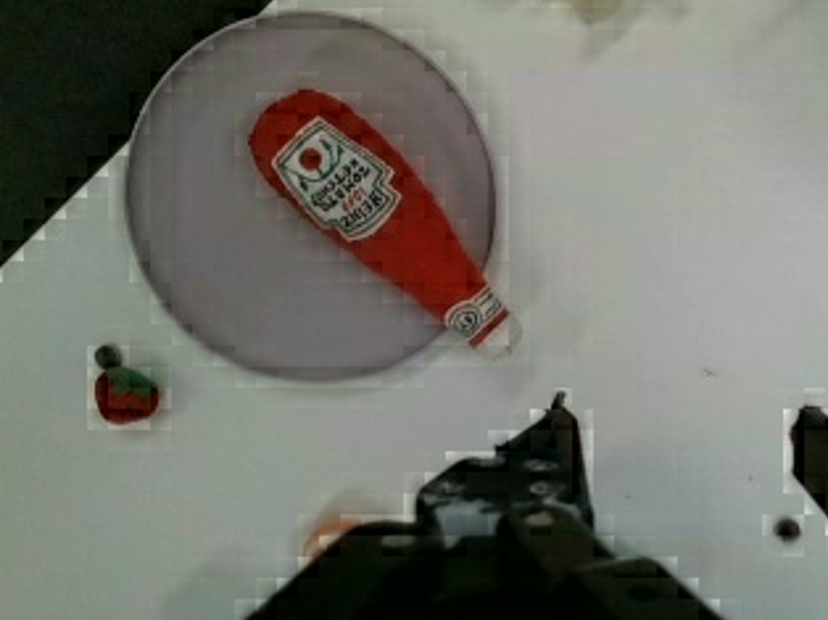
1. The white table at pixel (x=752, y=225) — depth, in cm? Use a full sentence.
The camera is separated from the white table at pixel (x=752, y=225) by 54.4 centimeters.
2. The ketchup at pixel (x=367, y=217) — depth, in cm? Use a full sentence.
The camera is separated from the ketchup at pixel (x=367, y=217) by 49.9 centimeters.
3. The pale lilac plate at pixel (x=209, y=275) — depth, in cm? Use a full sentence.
The camera is separated from the pale lilac plate at pixel (x=209, y=275) by 53.0 centimeters.
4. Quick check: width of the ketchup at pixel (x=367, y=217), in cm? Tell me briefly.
For the ketchup at pixel (x=367, y=217), the width is 6.1 centimeters.
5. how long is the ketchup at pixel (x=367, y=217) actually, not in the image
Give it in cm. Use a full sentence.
The true length of the ketchup at pixel (x=367, y=217), not its pixel size, is 21.2 centimeters.
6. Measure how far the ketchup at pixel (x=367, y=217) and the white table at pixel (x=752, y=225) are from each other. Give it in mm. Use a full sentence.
As the crow flies, the ketchup at pixel (x=367, y=217) to the white table at pixel (x=752, y=225) is 252 millimeters.
